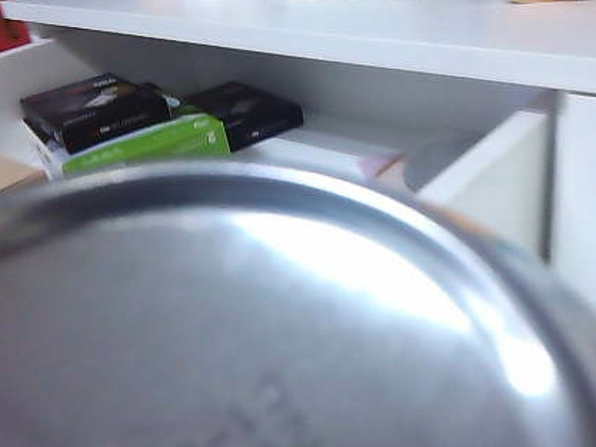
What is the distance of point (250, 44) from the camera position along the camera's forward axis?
477mm

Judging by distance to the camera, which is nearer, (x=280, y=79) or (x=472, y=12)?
(x=472, y=12)

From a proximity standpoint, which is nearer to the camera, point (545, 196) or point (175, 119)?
point (545, 196)

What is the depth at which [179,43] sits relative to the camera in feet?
2.549

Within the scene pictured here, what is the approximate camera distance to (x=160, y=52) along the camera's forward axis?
0.766 meters

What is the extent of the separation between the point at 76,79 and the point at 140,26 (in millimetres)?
193

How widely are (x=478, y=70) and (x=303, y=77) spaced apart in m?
0.344

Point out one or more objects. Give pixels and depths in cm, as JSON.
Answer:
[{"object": "green box", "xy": [150, 140], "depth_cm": 60.1}, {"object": "open drawer", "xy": [492, 173], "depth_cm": 34.1}]

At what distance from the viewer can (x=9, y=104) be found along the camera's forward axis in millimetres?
676

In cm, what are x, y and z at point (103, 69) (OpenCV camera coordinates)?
(-21.1, -16.8, 73.1)

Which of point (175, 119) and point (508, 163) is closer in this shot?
point (508, 163)

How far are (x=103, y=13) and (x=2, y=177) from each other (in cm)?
16.7

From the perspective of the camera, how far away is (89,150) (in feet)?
2.002

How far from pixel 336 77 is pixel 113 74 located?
238 mm

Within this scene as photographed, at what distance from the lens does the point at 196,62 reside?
791mm

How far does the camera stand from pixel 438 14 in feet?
1.415

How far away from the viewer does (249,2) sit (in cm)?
53.8

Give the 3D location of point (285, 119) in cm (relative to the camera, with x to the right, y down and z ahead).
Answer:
(-1.3, -10.8, 67.7)
